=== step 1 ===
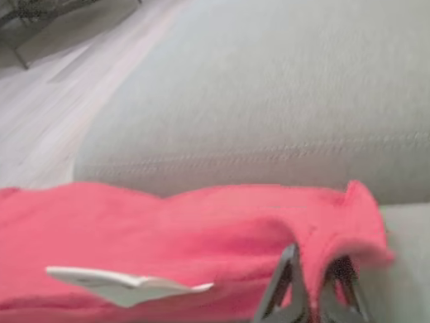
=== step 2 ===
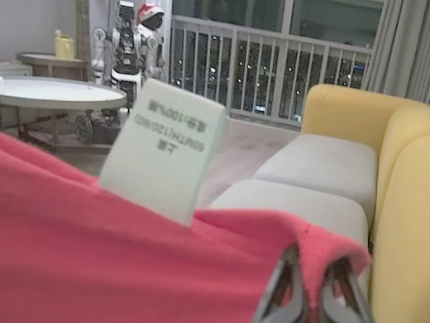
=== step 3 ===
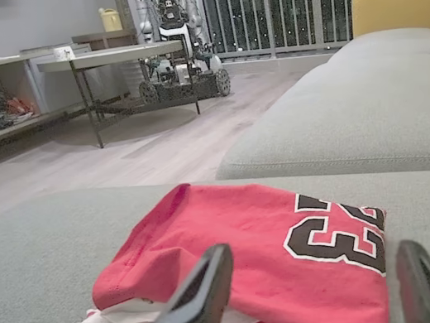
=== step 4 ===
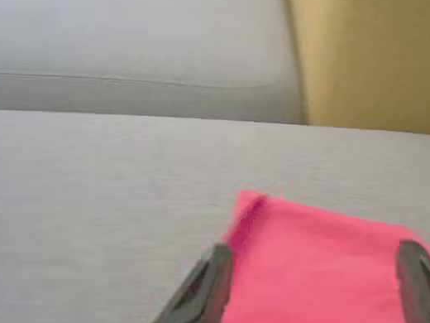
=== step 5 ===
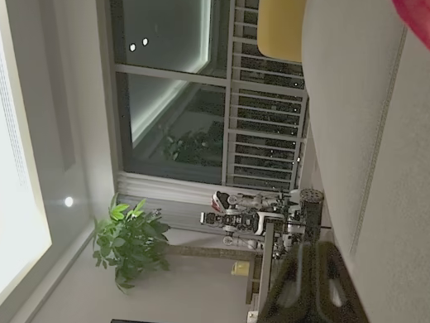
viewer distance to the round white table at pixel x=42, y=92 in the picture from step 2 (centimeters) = 243
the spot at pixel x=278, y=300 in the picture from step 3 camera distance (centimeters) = 26
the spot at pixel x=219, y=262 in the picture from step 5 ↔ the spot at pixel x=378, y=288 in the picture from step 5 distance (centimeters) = 348
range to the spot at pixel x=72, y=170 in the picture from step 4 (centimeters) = 35
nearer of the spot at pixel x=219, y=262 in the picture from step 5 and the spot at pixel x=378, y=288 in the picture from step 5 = spot at pixel x=378, y=288 in the picture from step 5
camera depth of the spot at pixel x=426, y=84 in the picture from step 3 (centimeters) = 94
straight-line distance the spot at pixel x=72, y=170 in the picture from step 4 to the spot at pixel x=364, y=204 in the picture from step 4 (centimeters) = 23
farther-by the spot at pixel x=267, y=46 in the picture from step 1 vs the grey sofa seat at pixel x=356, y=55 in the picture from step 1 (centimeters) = 9
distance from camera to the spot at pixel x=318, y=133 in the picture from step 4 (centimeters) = 41
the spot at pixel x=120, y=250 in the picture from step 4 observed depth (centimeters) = 29
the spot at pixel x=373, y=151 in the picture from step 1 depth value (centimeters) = 37
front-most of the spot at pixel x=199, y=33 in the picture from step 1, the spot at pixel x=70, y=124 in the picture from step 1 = spot at pixel x=199, y=33 in the picture from step 1
